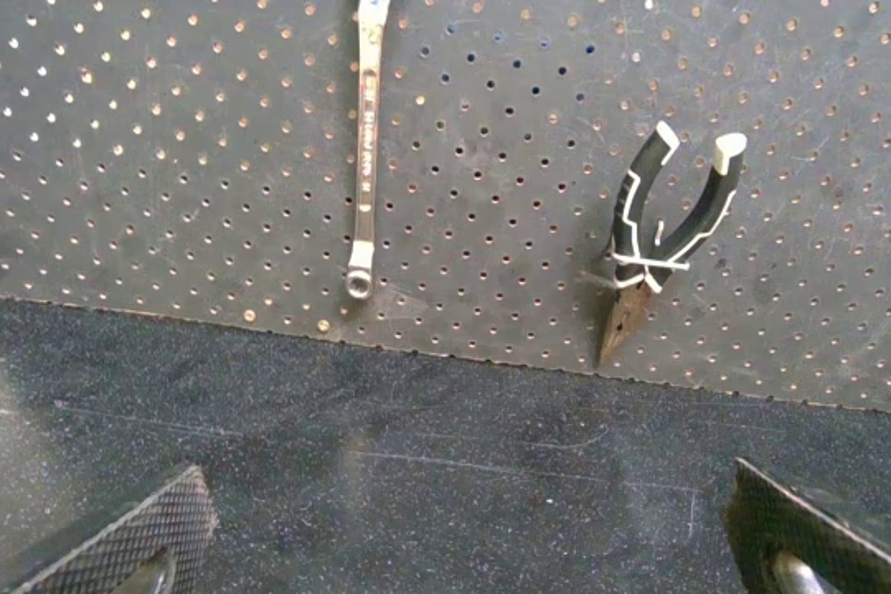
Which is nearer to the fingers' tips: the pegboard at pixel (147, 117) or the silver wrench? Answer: The silver wrench
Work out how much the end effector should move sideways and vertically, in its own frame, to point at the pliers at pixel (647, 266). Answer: 10.7 cm right; 4.7 cm down
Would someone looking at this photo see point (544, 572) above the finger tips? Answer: No
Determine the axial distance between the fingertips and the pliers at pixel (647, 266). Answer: About 22.2 cm
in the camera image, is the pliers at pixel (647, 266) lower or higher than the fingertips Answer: Higher
